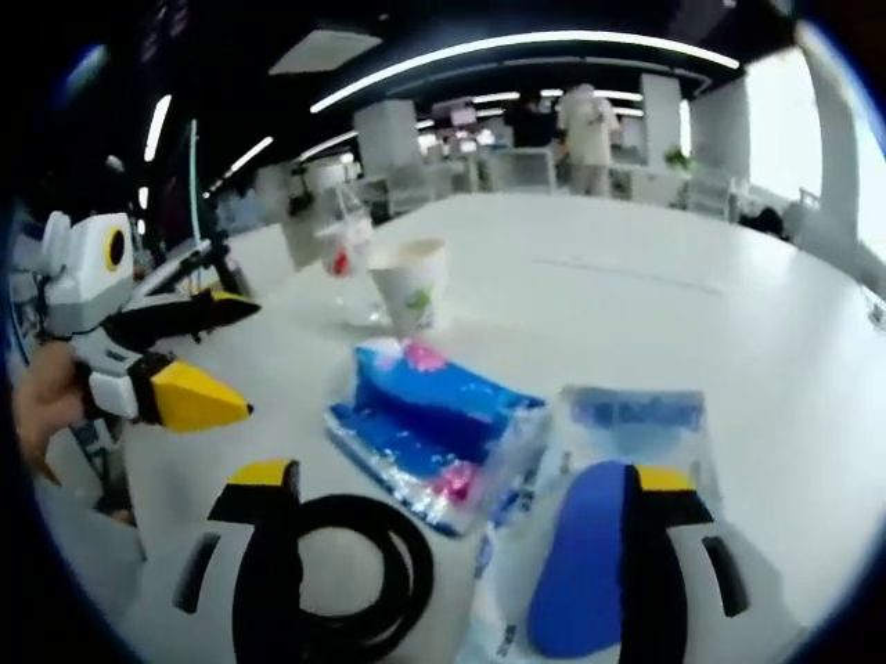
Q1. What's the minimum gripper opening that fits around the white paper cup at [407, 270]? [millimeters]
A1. roughly 59 mm

